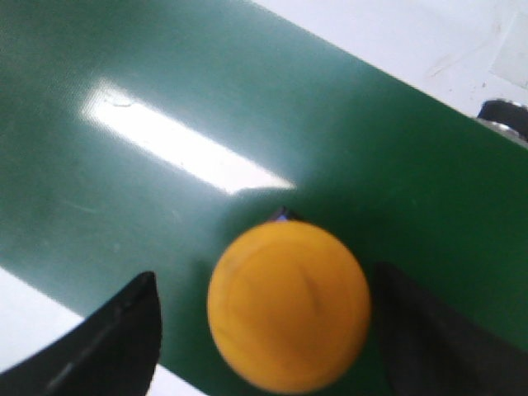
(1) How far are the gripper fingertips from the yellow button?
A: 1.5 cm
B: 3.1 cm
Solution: A
